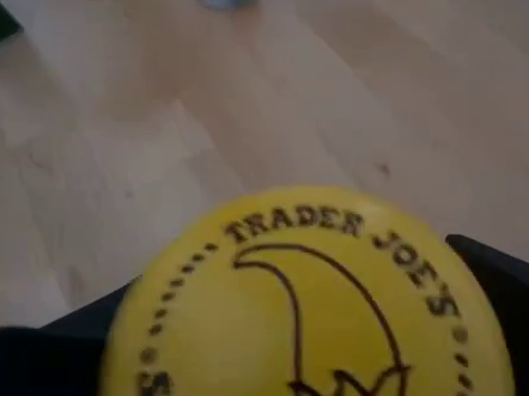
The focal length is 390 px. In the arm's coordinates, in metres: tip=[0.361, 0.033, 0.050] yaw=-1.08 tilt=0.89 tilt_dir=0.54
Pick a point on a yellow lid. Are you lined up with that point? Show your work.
Yellow lid: at (308, 298)
Spot straight below the gripper: (333, 295)
Offset right in the picture ~ -0.006 m
Offset up in the picture ~ -0.026 m
Picture right, in the arm's axes = (cos(yaw), sin(yaw)) = (cos(-1.08), sin(-1.08)) = (0.471, -0.882)
Picture up, in the arm's axes = (-sin(yaw), cos(yaw)) = (0.882, 0.471)
Move = offset right * picture right + offset up * picture up = -0.006 * (0.471, -0.882) + (-0.026) * (0.882, 0.471) = (-0.026, -0.007) m
New position = tip + move = (0.361, 0.033) + (-0.026, -0.007) = (0.335, 0.026) m
Distance to move = sqrt((-0.026)**2 + (-0.007)**2) = 0.027 m
Lined up (within 0.02 m)? 0.027 >= 0.02, so no
